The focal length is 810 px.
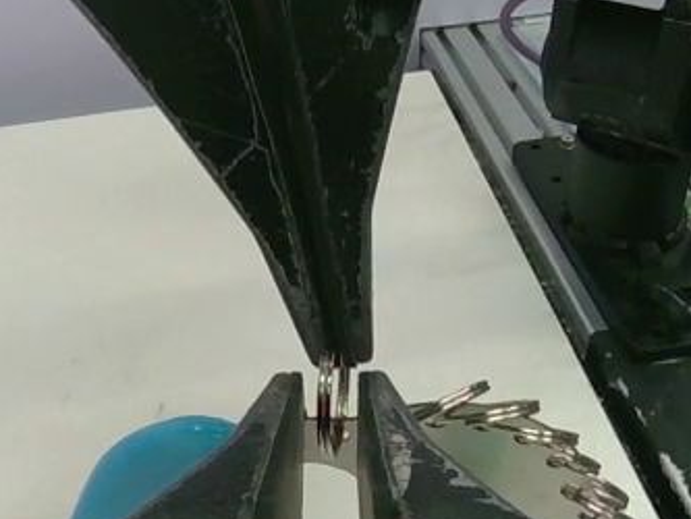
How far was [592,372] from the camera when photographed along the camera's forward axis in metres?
0.40

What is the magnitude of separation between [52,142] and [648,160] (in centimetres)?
41.8

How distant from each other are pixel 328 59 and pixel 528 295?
14.04 inches

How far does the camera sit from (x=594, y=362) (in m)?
0.40

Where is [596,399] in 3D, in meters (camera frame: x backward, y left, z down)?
(-0.381, -0.118, 0.066)

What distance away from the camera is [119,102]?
70.4cm

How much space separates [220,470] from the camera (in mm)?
96

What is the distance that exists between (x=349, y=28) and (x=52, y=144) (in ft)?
1.80

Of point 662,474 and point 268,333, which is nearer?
point 662,474

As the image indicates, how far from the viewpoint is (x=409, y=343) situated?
0.42 metres

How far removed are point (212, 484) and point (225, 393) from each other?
0.31 metres

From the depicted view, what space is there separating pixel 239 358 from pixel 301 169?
1.015ft

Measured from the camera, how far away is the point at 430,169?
1.781ft

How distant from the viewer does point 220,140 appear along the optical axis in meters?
0.11

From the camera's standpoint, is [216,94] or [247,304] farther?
[247,304]

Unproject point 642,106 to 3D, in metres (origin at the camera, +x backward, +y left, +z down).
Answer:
(-0.370, -0.135, -0.069)

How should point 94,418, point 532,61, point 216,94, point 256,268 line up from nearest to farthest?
point 216,94 < point 94,418 < point 256,268 < point 532,61

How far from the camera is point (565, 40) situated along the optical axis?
381 millimetres

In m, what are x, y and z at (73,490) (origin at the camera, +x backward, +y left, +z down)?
(-0.356, 0.121, 0.103)

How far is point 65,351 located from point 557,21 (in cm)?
29.8

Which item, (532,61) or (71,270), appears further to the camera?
(532,61)

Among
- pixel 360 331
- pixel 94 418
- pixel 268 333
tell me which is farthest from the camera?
pixel 268 333

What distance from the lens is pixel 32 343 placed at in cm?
43.3
